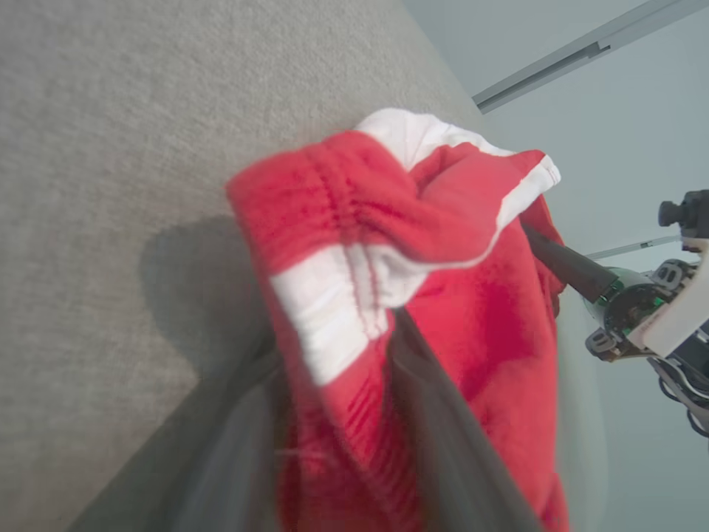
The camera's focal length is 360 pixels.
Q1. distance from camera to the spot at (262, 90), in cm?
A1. 11.6 cm.

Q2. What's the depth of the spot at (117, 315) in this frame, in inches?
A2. 2.7 in.

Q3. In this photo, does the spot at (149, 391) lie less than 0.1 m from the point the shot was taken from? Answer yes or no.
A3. Yes.

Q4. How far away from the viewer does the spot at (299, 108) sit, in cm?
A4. 12.8 cm.

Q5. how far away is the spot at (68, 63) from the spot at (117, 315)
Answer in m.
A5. 0.052 m.

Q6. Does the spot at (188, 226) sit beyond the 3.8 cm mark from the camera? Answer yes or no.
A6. Yes.

